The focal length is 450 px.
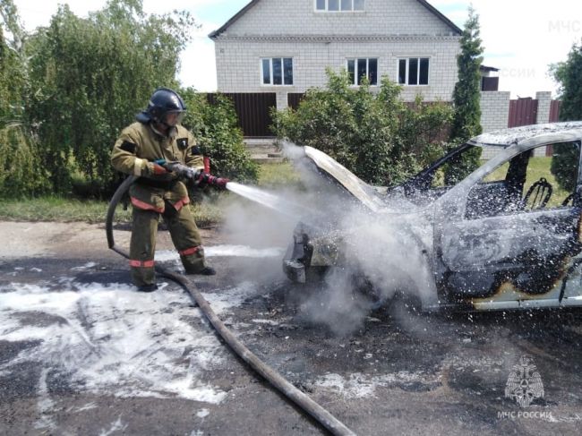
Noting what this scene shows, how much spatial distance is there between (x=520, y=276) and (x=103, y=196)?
25.7ft

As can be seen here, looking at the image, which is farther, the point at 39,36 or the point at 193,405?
the point at 39,36

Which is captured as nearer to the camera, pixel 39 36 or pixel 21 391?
pixel 21 391

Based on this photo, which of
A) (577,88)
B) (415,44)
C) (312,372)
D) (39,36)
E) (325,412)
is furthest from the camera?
(415,44)

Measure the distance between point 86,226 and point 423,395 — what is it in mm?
6139

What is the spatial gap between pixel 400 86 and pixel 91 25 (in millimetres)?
5488

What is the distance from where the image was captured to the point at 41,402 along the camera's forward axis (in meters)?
2.82

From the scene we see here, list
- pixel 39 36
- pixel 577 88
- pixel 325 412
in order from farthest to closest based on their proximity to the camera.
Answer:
pixel 577 88 > pixel 39 36 > pixel 325 412

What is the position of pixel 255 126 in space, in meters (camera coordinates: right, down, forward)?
(-1.40, -3.60, 17.69)

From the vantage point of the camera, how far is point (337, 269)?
371cm

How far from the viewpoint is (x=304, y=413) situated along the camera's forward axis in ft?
8.75

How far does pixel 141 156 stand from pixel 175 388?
246cm

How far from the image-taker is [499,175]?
5203mm

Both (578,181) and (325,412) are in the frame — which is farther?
(578,181)

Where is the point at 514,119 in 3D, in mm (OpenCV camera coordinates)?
(8587, -3786, 17234)

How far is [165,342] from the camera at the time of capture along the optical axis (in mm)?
3564

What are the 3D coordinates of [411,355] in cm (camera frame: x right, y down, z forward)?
(89, 102, 332)

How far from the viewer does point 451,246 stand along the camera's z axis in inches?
135

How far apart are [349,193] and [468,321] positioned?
1.50 metres

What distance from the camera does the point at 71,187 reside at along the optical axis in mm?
8727

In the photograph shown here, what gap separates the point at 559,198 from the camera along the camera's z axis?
8.08 meters

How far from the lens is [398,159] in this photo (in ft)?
26.9

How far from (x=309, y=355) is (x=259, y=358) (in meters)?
0.37
